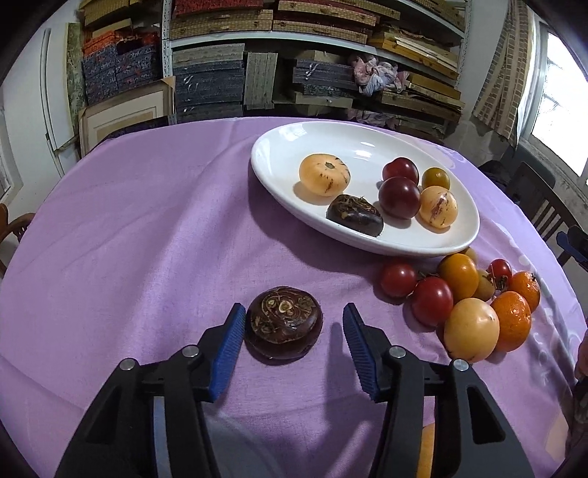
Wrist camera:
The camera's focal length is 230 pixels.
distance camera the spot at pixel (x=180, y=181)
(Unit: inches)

8.9

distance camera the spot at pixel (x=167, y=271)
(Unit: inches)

4.6

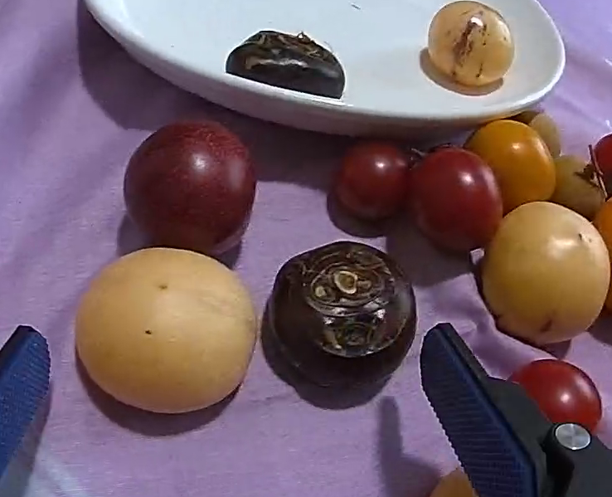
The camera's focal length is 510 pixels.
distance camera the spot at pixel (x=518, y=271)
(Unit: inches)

5.7

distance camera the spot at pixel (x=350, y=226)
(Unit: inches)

6.9

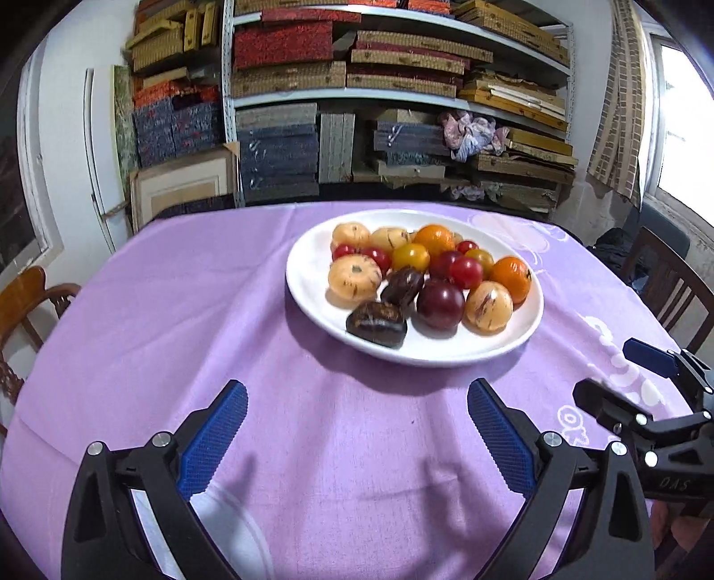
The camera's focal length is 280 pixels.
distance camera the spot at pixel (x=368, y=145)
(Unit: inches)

48.6

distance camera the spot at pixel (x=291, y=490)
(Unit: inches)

5.1

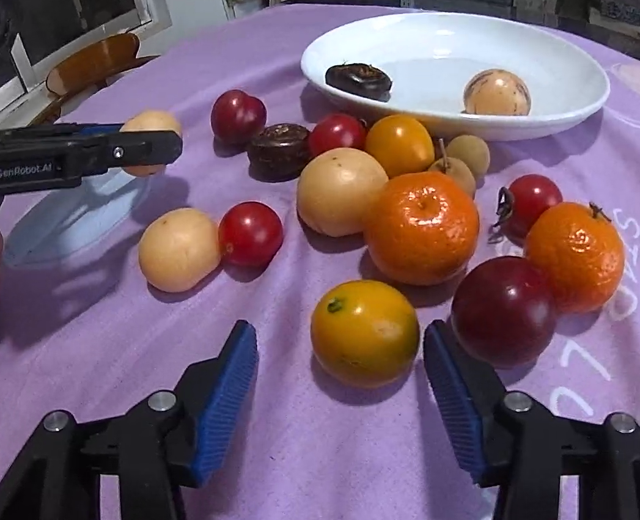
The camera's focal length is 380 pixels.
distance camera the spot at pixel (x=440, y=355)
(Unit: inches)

3.7

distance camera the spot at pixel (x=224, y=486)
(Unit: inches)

4.6

